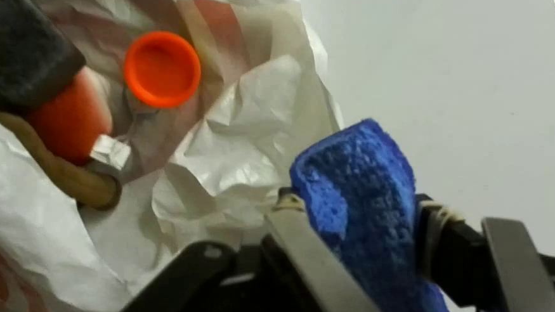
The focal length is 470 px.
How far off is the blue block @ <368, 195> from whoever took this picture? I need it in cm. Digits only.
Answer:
15.2
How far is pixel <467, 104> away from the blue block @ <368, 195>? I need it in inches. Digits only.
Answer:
11.0
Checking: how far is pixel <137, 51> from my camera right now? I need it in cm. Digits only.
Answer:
30.6
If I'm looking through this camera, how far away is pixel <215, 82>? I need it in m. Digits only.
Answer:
0.369
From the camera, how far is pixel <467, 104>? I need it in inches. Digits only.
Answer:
15.4
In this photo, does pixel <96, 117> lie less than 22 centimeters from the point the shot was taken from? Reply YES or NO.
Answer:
NO
